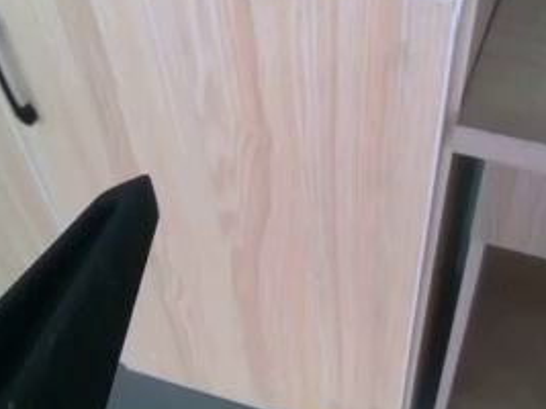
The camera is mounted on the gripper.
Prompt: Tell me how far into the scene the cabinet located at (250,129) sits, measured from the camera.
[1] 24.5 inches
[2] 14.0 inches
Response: 1

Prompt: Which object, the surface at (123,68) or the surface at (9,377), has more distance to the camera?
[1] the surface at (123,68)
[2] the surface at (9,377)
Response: 1

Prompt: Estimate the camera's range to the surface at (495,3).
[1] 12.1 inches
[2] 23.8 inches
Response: 2

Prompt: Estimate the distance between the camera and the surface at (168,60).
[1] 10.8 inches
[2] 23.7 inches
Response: 2

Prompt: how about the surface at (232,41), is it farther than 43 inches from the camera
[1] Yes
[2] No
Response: 2

